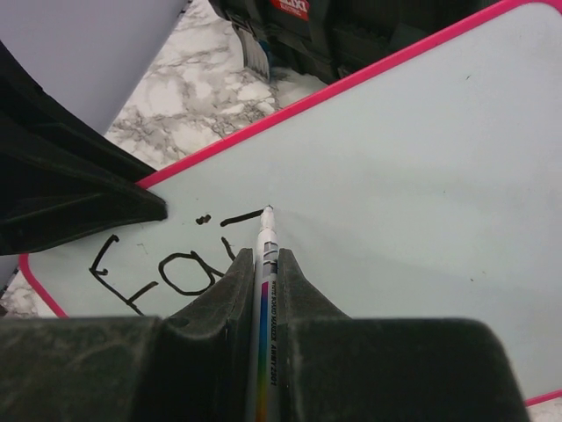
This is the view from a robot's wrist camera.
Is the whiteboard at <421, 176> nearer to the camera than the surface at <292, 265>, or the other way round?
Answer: surface at <292, 265>
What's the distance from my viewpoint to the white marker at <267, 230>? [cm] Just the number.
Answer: 16.5
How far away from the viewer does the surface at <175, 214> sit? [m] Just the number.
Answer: 0.206
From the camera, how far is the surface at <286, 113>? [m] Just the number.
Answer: 0.185
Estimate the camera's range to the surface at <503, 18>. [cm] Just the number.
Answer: 16.7
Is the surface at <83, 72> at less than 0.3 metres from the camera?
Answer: No
